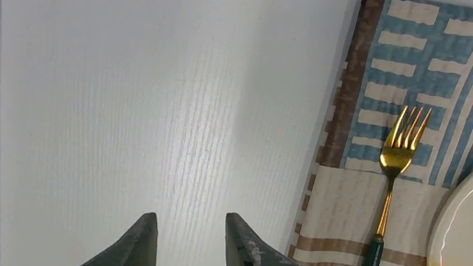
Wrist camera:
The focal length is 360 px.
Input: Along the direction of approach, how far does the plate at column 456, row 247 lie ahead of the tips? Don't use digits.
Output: Fifty-four millimetres
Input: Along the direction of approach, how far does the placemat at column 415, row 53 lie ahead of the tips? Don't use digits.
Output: One hundred forty-eight millimetres
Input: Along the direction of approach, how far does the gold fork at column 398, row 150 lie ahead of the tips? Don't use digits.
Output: One hundred nine millimetres
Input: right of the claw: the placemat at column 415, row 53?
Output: Yes
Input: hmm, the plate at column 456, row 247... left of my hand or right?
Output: Right
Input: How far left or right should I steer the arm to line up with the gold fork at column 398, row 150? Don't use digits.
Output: Right: one hundred sixty-two millimetres
